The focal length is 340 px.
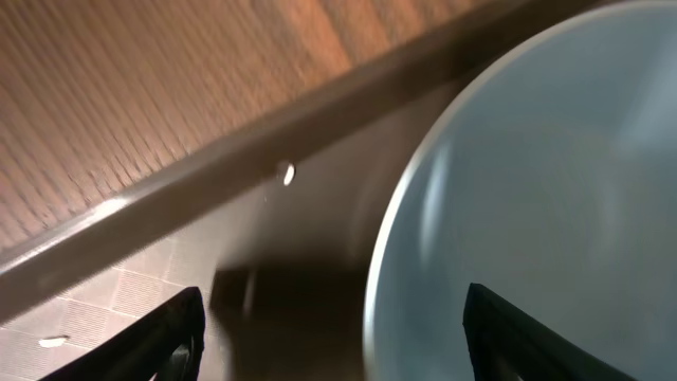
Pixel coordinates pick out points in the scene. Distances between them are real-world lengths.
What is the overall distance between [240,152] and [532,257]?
0.333 ft

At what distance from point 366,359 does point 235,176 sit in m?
0.07

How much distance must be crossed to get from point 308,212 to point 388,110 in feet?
0.14

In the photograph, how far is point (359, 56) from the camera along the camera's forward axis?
0.11 meters

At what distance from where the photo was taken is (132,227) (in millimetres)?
103

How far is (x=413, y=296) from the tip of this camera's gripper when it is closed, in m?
0.03

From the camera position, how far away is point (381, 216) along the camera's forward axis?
11.0 centimetres

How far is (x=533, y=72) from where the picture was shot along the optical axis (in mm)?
110

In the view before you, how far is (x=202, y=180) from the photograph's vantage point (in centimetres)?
10.5

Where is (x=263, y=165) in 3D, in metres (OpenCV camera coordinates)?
(-0.022, -0.007, 0.107)

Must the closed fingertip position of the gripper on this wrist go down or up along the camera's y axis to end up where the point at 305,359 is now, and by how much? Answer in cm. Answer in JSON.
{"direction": "down", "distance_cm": 1.8}

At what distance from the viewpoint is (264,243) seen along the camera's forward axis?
10.6cm

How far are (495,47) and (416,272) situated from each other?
0.260 ft

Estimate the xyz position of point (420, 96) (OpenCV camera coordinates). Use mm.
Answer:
(28, -30, 112)

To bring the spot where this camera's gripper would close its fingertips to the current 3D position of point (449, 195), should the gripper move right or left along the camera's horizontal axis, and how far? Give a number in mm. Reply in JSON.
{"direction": "right", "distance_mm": 37}

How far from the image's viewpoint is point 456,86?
0.11 metres

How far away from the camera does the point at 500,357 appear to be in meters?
0.07

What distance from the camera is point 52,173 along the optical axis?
10.1 centimetres

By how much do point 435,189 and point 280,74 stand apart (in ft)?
0.20

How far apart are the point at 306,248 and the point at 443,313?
49 mm

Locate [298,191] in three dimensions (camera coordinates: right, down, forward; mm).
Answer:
(-11, 1, 107)

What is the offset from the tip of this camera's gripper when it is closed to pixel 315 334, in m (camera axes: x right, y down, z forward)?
(-0.006, 0.011, 0.013)
